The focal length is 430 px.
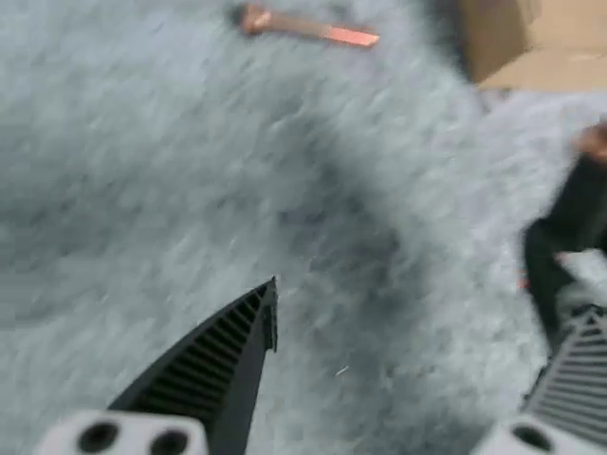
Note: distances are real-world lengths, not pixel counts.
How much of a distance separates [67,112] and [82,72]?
2.2 cm

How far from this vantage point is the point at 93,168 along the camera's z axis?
207 millimetres

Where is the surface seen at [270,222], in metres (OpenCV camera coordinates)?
(-0.017, -0.002, 0.220)

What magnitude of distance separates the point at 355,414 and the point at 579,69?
226mm

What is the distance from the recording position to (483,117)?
0.252m

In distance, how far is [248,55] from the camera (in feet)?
0.752

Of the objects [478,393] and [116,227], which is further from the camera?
[478,393]

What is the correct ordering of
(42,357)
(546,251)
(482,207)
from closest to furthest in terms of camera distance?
(546,251) < (42,357) < (482,207)

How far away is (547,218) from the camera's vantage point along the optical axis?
0.477 feet

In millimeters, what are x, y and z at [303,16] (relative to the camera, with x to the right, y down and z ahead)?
(0, -117, 239)

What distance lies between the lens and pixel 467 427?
229 millimetres

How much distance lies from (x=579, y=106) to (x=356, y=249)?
17.2 cm

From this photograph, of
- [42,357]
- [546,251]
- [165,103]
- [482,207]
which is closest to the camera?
[546,251]

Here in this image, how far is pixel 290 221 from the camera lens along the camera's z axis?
22.2 cm

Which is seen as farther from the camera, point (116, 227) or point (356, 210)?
point (356, 210)

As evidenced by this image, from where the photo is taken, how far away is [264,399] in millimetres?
210

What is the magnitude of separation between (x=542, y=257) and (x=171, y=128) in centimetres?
17.4

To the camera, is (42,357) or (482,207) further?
(482,207)

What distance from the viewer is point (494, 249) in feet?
0.798

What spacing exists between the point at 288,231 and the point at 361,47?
113 mm

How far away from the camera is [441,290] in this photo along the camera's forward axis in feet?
0.768

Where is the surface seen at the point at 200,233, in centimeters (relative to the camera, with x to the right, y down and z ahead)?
(-5.1, 0.4, 21.3)

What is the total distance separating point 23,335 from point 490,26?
28.7cm
